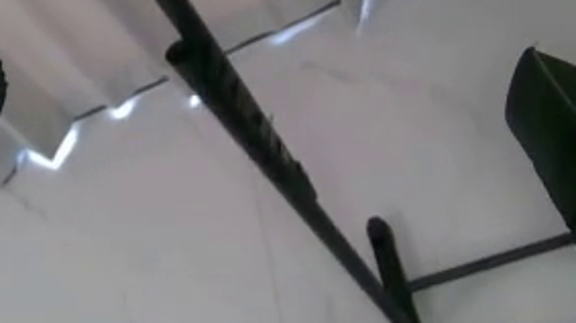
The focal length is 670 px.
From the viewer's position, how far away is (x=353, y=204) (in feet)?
4.052

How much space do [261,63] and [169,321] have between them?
590 mm

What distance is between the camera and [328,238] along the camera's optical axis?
76.0 cm

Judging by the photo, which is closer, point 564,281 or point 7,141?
point 564,281

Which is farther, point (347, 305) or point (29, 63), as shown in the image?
point (29, 63)

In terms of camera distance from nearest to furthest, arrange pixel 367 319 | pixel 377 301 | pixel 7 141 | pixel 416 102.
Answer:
pixel 377 301, pixel 367 319, pixel 416 102, pixel 7 141

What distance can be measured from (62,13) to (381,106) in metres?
0.677

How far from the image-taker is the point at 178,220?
4.423ft

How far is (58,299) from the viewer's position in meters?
1.353

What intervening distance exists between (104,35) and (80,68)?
10.8 cm

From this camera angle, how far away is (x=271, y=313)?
1182 millimetres

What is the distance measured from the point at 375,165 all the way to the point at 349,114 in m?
0.133

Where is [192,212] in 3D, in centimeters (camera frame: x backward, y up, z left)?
(-134.5, -10.2, 19.6)

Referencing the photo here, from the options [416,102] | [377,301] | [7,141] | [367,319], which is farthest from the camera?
[7,141]

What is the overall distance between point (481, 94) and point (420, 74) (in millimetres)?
126

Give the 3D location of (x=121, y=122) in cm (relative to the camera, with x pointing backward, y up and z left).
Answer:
(-153.1, 9.0, 39.6)

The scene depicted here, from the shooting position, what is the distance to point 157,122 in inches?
58.83

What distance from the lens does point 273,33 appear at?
4.922 feet

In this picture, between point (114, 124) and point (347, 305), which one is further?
point (114, 124)

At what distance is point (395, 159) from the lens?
1250 millimetres

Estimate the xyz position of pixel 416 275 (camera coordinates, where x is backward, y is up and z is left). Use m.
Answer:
(-1.132, -0.182, -0.203)

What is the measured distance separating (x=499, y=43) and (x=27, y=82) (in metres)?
1.003

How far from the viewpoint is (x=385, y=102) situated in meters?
1.319
